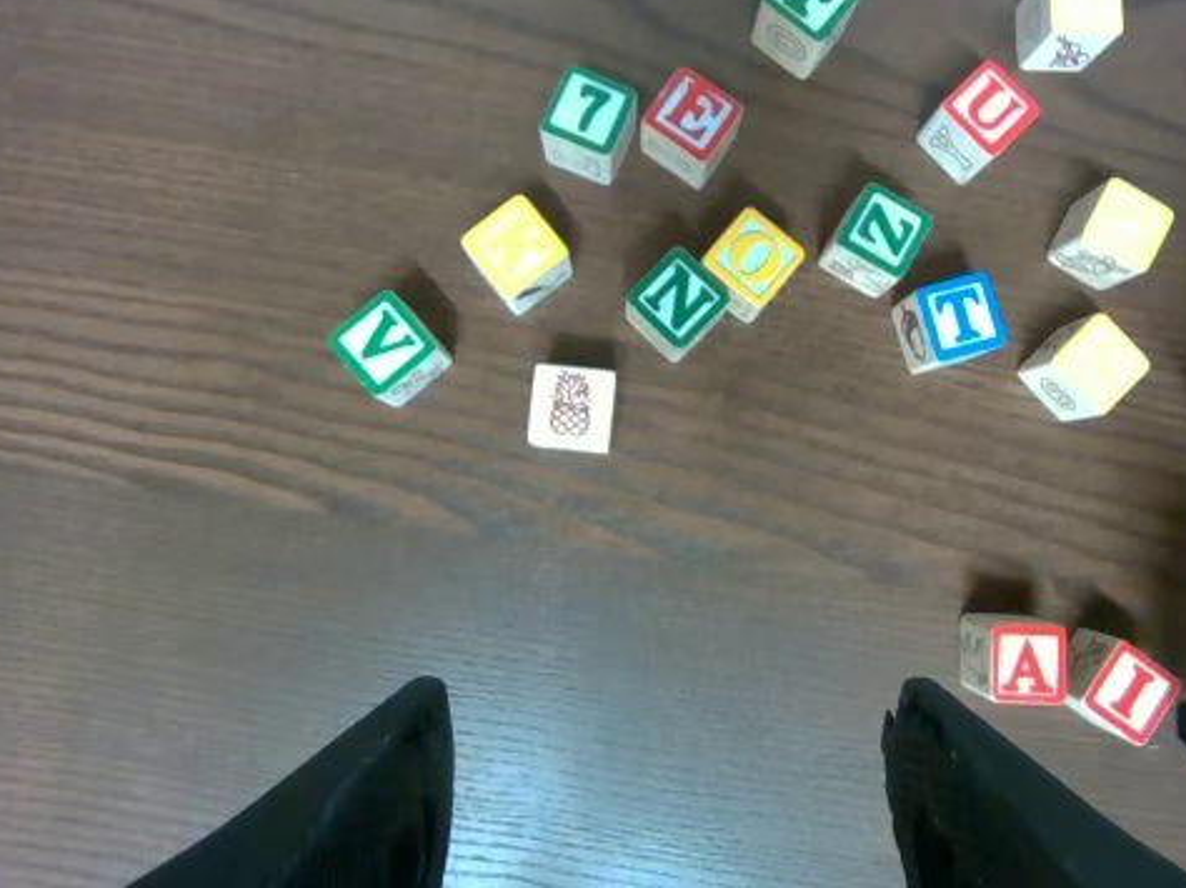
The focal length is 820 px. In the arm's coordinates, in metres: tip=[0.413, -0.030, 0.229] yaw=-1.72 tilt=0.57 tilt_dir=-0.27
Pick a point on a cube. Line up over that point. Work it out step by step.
Cube: pixel (1112, 236)
Spot straight below the gripper: (614, 585)
Gap right in the image ~ 0.193 m
Gap up in the image ~ 0.139 m
Image right, in the arm's axes = (cos(yaw), sin(yaw)) = (cos(-1.72), sin(-1.72)) = (-0.149, -0.989)
Image up, in the arm's axes = (-sin(yaw), cos(yaw)) = (0.989, -0.149)
Move = gap right * image right + gap up * image up = 0.193 * (-0.149, -0.989) + 0.139 * (0.989, -0.149) = (0.109, -0.212) m
Target = tip + move = (0.413, -0.030) + (0.109, -0.212) = (0.522, -0.242) m
Length of the move = sqrt(0.109**2 + (-0.212)**2) = 0.238 m
Lined up before moving (within 0.02 m)? 0.238 >= 0.02, so no
